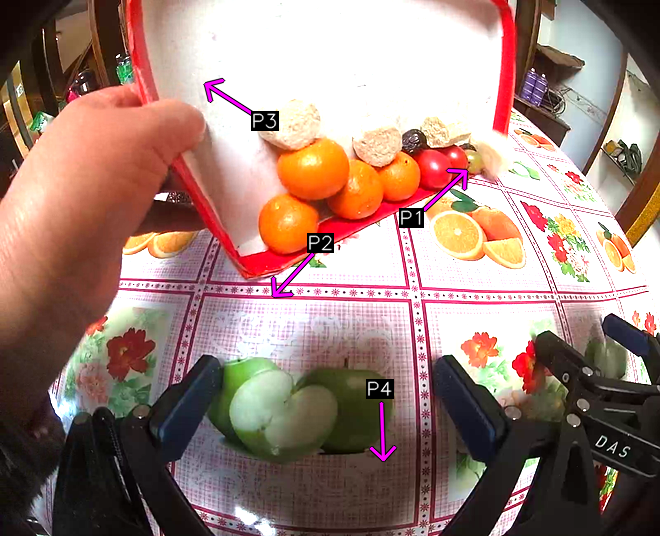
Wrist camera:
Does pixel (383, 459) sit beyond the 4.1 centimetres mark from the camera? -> yes
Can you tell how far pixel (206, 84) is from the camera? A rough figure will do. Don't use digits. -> seven centimetres
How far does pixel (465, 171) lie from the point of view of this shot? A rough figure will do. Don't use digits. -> eighteen centimetres
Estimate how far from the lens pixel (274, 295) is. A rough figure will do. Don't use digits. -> thirteen centimetres
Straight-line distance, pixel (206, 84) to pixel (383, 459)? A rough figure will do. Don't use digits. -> seventeen centimetres
